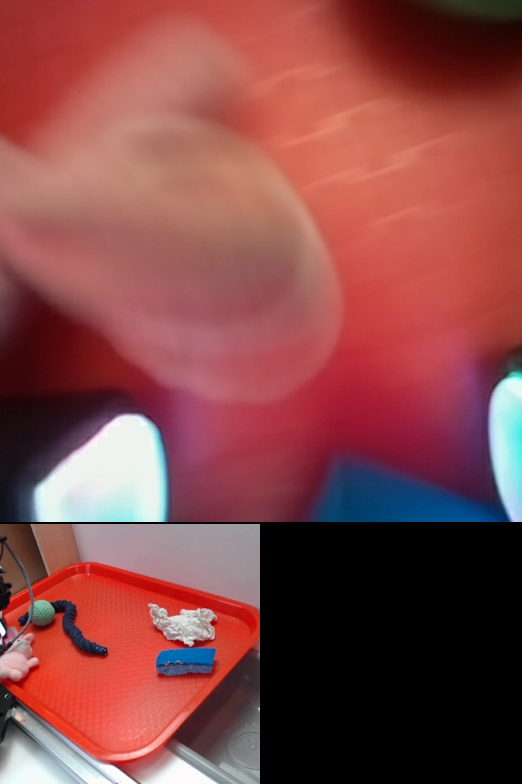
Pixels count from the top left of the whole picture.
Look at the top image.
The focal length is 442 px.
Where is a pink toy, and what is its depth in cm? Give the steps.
Location: (171, 256)
Edge pixels: (128, 45), (128, 359)
Apparent size = 359 − 45 = 314 px
True size ≈ 4.8 cm
Distance from the camera = focal length × true size / apparent size = 442 × 4.8 / 314 = 6.8 cm
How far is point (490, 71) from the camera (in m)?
0.07
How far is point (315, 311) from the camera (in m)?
0.07
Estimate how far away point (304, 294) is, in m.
0.07
